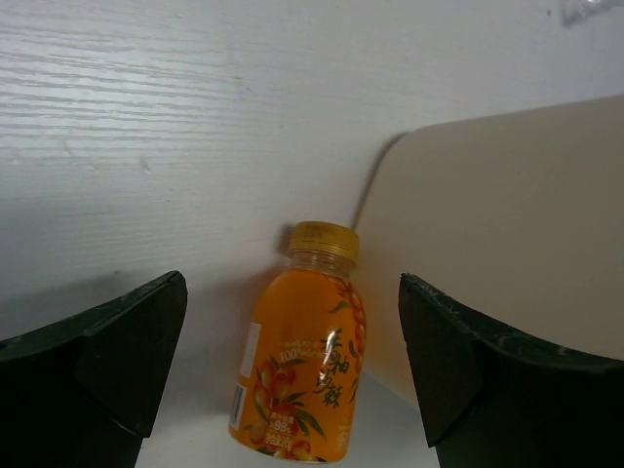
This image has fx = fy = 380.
Along the viewing direction, how far away is the spot at pixel 203,413, in mm? A rough figure will do. -> About 219 mm.
Depth to the spot at pixel 438,410, please. Answer in mm. A rough figure will do. -> About 105 mm.
please estimate depth for the spot at pixel 508,152
Answer in mm. A rough figure will do. -> About 186 mm.
